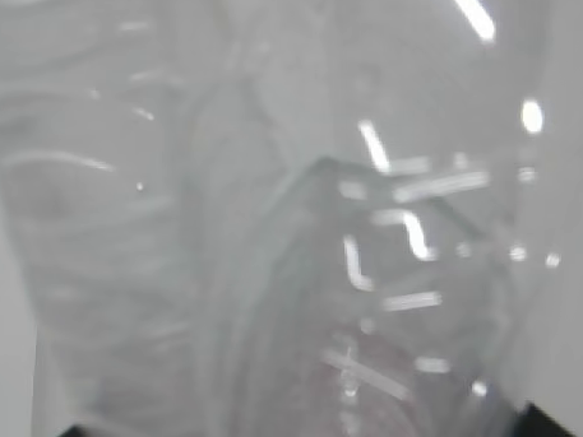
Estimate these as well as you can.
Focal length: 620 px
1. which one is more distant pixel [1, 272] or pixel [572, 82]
Pixel [1, 272].
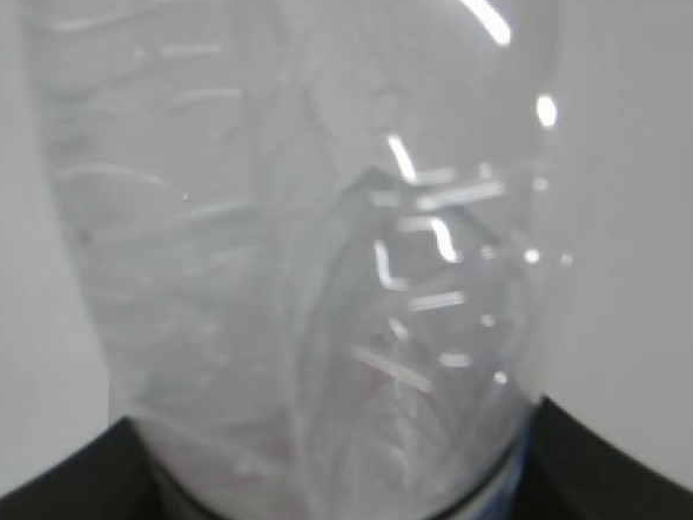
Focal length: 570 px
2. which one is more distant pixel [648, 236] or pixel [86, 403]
Pixel [86, 403].
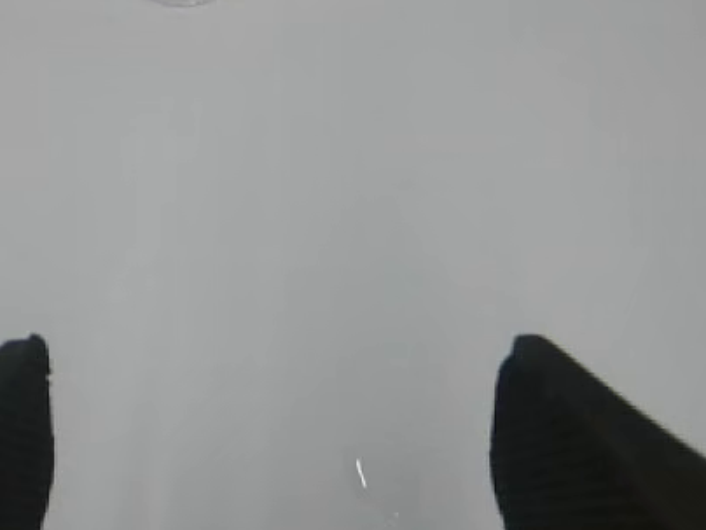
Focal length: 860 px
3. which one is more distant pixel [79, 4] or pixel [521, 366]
Pixel [79, 4].
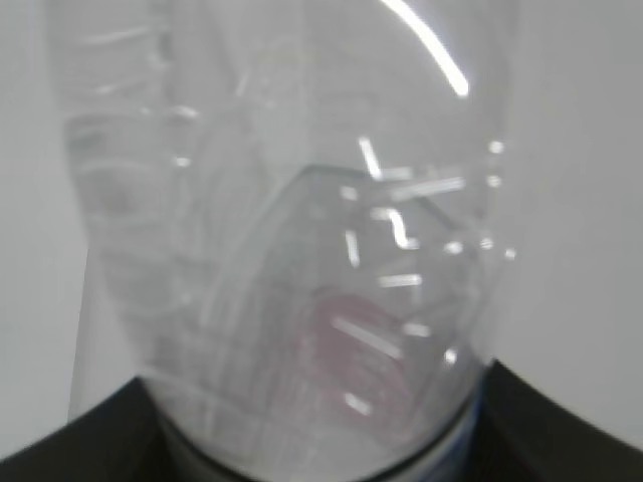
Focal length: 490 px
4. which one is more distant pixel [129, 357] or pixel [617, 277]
Pixel [129, 357].
